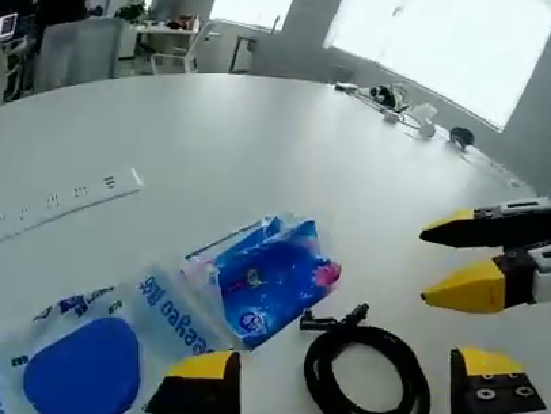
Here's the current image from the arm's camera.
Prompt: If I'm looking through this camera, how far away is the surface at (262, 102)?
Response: 29.2 inches

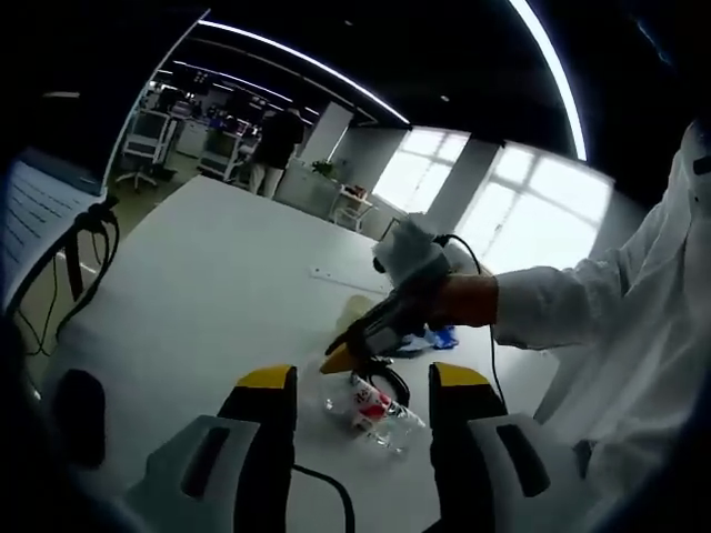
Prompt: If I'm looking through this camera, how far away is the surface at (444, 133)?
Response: 141.3 inches

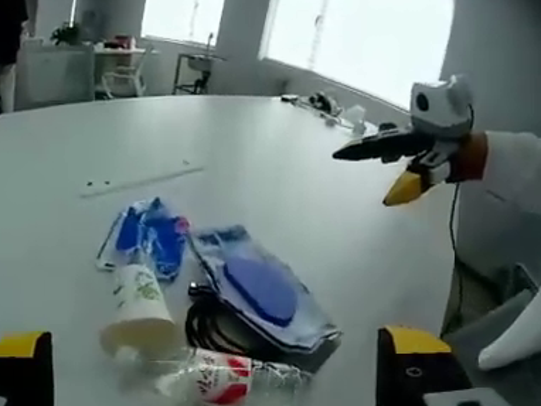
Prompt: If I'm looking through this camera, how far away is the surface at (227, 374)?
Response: 8.3 inches

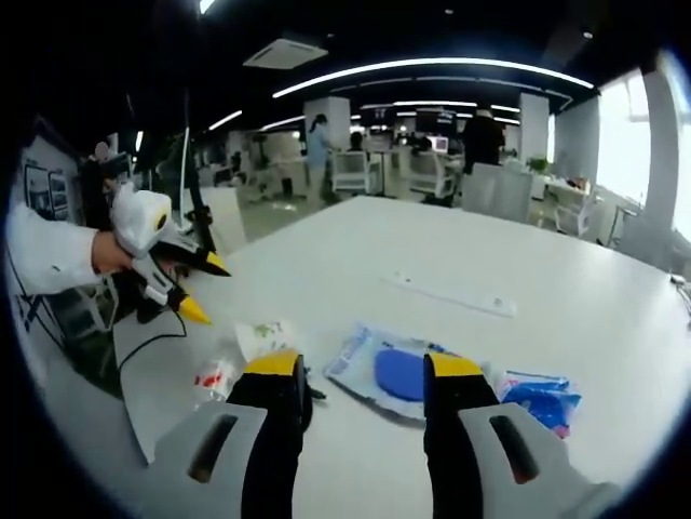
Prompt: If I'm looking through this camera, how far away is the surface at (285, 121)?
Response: 183.4 inches

